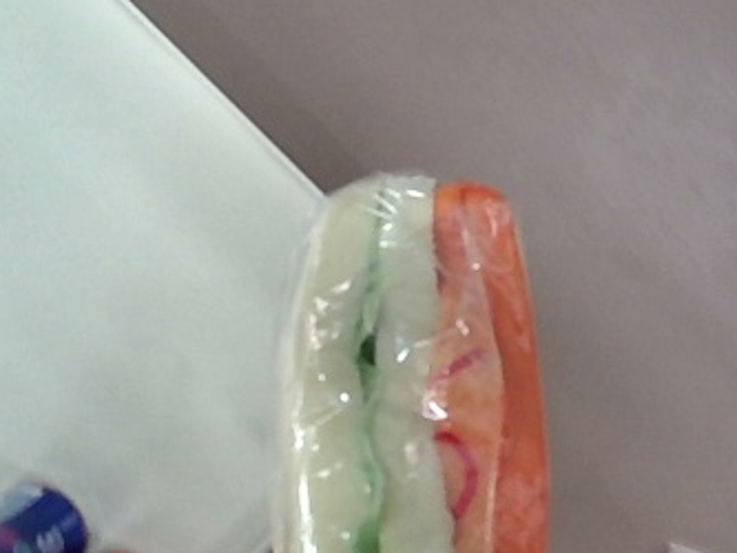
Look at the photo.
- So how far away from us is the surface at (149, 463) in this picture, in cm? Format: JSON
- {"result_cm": 43.6}
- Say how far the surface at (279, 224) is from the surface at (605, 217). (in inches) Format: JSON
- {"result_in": 5.9}
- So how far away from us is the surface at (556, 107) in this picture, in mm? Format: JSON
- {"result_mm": 379}
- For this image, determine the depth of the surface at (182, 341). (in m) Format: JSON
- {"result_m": 0.424}
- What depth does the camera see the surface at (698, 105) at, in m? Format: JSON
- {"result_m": 0.367}
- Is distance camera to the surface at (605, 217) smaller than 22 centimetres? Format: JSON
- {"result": false}
